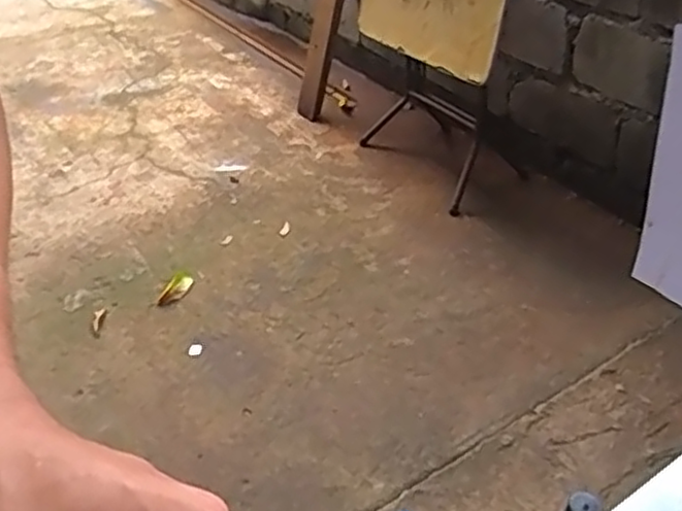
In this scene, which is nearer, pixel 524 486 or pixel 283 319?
pixel 524 486

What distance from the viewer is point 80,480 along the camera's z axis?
0.207 meters

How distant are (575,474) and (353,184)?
1.179 meters

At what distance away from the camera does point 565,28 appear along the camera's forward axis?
1.969 meters

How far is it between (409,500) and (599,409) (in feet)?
1.486

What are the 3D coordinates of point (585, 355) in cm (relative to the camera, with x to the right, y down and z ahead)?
(51.7, 20.3, 150.7)

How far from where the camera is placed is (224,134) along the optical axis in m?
2.659

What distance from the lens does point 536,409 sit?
57.55 inches

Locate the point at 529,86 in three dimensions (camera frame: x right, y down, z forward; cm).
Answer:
(61.2, -55.8, 221.5)

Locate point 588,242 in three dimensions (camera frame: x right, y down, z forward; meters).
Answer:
(0.720, -0.047, 2.031)

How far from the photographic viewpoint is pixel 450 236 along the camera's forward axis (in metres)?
2.016

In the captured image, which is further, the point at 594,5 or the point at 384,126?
the point at 384,126

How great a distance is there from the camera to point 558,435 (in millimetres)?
1479

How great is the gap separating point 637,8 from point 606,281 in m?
0.730

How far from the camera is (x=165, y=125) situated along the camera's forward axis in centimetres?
271.2

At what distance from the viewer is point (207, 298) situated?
1827 millimetres

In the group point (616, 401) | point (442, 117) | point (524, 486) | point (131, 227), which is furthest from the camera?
point (442, 117)

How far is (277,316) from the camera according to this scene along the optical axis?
175.9 cm

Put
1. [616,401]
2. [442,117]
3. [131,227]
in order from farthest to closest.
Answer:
[442,117]
[131,227]
[616,401]

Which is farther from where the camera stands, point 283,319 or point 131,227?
point 131,227

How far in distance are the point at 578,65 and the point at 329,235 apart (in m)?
0.873

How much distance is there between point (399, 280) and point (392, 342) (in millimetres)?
284

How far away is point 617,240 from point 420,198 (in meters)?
0.582
